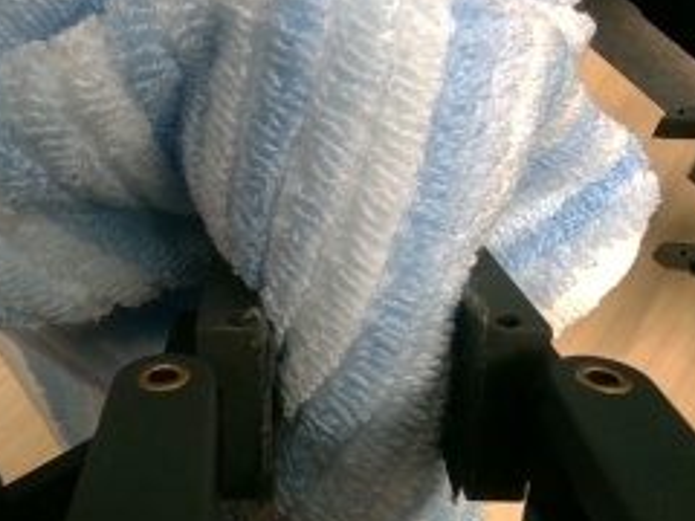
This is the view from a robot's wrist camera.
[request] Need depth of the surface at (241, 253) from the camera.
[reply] Around 8.2 centimeters
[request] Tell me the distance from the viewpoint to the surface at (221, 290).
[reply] Around 8.4 centimeters
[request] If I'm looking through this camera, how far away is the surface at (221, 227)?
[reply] Around 8.2 centimeters
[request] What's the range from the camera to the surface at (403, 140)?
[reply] Around 7.7 centimeters
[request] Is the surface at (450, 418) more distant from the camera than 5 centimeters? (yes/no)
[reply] Yes
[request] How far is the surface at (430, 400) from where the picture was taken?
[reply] Around 8.6 centimeters
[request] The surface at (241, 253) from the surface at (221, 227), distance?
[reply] Around 0.4 centimeters
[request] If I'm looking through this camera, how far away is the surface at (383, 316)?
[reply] Around 8.1 centimeters
